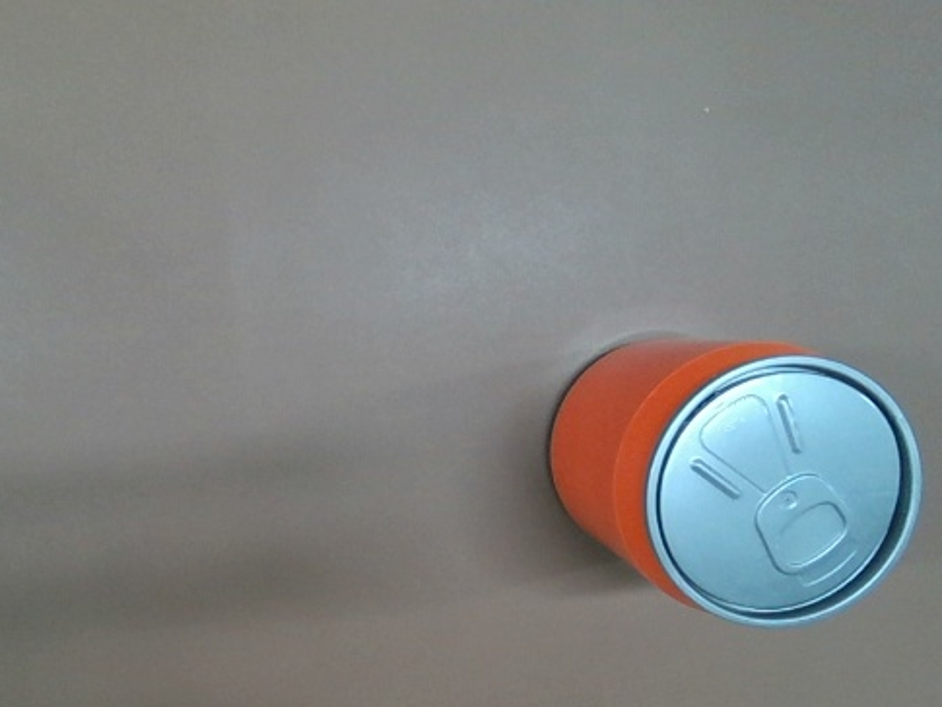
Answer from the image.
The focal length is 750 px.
**Judging by the image, how wide do you think the can is? Don't use digits.**
seventeen centimetres

**What's your best estimate of how long the can is? Don't use digits.**
twenty-five centimetres

